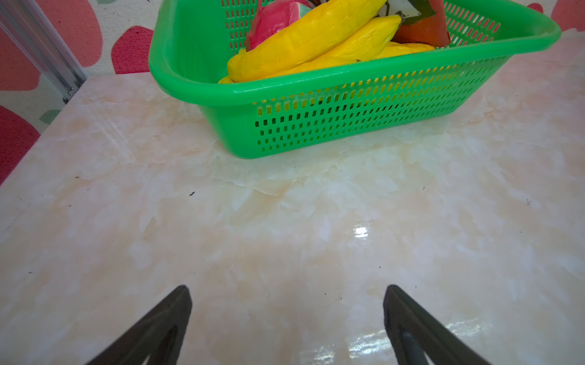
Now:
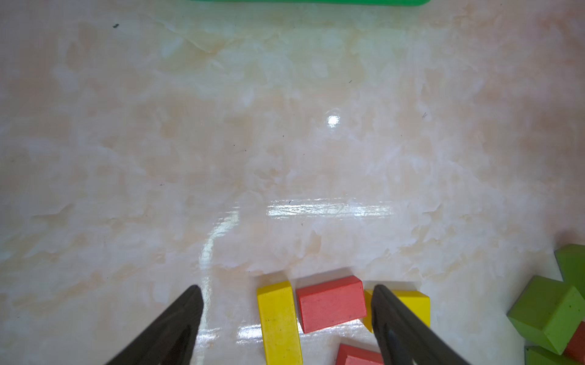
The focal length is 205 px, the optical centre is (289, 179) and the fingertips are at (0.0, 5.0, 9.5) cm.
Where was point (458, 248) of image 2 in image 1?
out of view
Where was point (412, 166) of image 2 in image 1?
[569, 271]
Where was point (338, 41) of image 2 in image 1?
[392, 157]
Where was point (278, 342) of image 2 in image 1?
out of view
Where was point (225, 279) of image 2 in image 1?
out of view
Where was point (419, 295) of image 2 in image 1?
out of view
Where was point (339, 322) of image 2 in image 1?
out of view
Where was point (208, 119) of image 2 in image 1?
[287, 265]
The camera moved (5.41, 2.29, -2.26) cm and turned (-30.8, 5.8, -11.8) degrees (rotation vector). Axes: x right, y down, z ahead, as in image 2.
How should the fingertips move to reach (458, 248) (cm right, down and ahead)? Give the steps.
Match in image 1: out of view, so can't triangulate
Depth ≈ 22.2 cm
Right of the camera ≈ 18.4 cm
Down from the camera ≈ 7.0 cm
From the fingertips = (right, down, depth) − fingertips = (18.4, 7.0, 22.2) − (0.0, 5.0, 9.5) = (18.4, 2.0, 12.7) cm
If I closed now, would that point be between the fingertips? no
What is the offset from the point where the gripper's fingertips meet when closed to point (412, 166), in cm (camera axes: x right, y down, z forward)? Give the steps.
Match in image 1: (569, 271)
Lens distortion: small
Without the rotation = (569, 271) rotated by (30.8, -5.8, 11.8) degrees = (479, 193)
Shift in x = 479 − 412 = 67 px
Pixels from centre = 479 − 289 = 190 px
Depth = (focal length × move right − pixels from centre × move ahead) ÷ shift = (205 × 5.41 − 190 × (-2.26)) ÷ 67 = (1109.05 − (-429.4)) ÷ 67 = 1538.45 ÷ 67 = 23.0 cm
Right of the camera ≈ 13.9 cm
Down from the camera ≈ -1.3 cm
From the fingertips = (right, down, depth) − fingertips = (13.9, -1.3, 23.0) − (0.0, 5.0, 9.5) = (13.9, -6.3, 13.5) cm
If I closed now, would that point be between the fingertips? no
